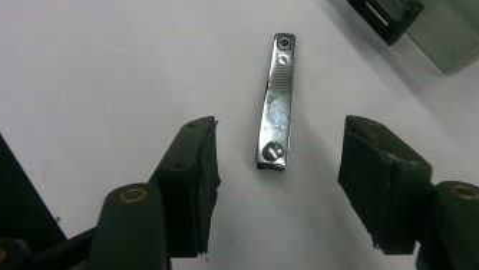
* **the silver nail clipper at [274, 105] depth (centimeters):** 12.2
